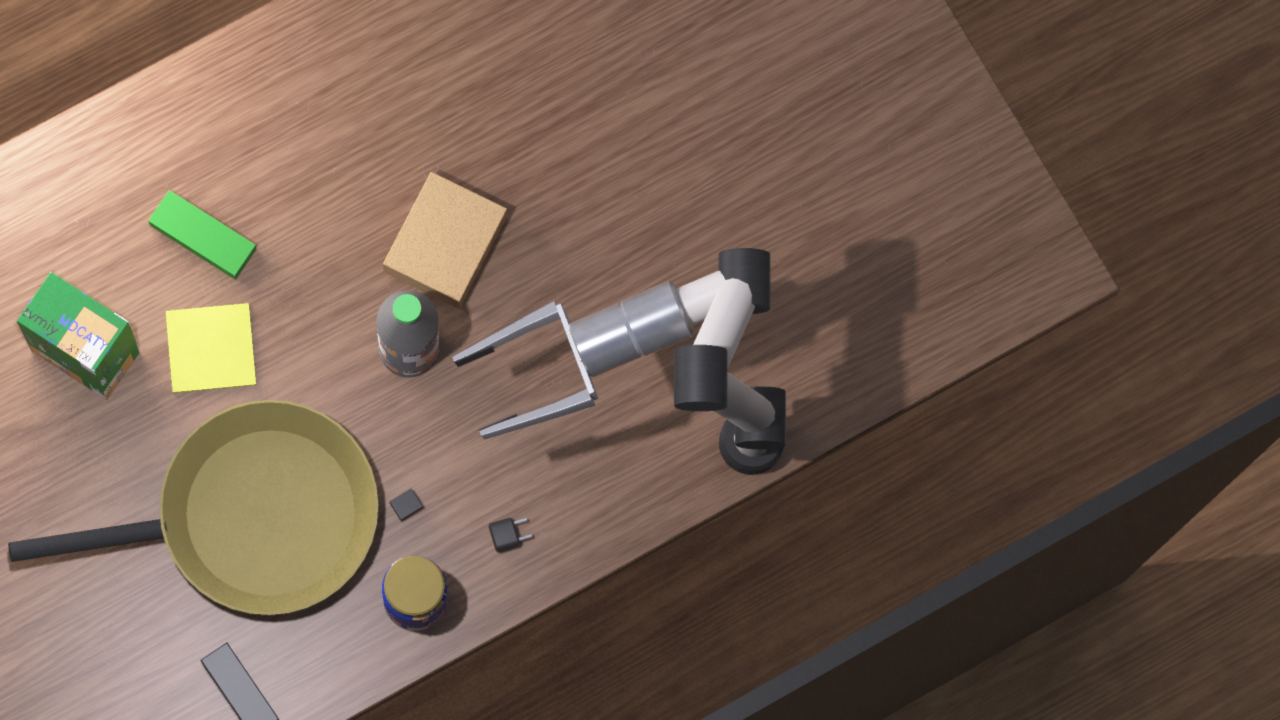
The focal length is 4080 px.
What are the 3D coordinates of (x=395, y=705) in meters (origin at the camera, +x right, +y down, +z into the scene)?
(-0.318, 0.450, 5.313)

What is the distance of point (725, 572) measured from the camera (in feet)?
17.61

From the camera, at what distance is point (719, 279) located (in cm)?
428.6

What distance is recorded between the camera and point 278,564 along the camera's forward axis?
4.52 meters

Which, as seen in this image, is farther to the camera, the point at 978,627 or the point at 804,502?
the point at 804,502

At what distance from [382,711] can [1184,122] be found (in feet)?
4.40

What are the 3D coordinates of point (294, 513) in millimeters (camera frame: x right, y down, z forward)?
(-384, 170, 4529)

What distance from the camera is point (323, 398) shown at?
456.1 cm

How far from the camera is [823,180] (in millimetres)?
4638

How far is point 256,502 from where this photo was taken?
4530 mm

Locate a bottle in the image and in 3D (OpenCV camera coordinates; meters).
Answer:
(408, 333), at (-0.250, -0.029, 4.403)

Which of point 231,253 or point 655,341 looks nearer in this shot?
point 655,341

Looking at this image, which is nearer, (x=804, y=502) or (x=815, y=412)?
(x=815, y=412)

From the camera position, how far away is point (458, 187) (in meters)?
4.58

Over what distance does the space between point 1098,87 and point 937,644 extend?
4.105 ft

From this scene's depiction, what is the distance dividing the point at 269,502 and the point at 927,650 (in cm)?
74.8

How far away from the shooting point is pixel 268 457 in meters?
4.54

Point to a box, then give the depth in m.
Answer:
(78, 335), 4.398 m

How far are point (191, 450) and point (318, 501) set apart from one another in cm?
15.2
